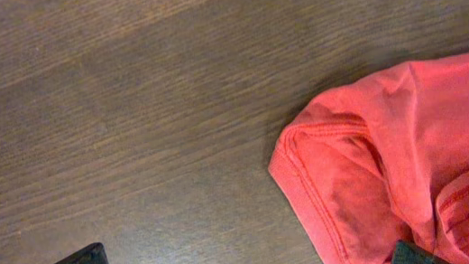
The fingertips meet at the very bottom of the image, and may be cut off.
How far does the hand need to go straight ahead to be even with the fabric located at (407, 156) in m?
0.11

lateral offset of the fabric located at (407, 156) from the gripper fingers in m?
0.11 to the right

